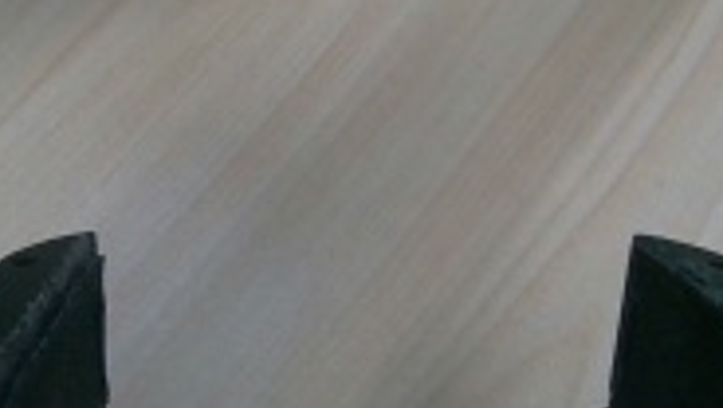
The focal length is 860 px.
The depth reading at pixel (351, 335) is 16.2cm.
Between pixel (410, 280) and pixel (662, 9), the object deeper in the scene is pixel (662, 9).
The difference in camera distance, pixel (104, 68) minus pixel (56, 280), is 9.8cm.
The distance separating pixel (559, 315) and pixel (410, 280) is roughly 2.9cm.
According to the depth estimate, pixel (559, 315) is 16.6cm from the camera.
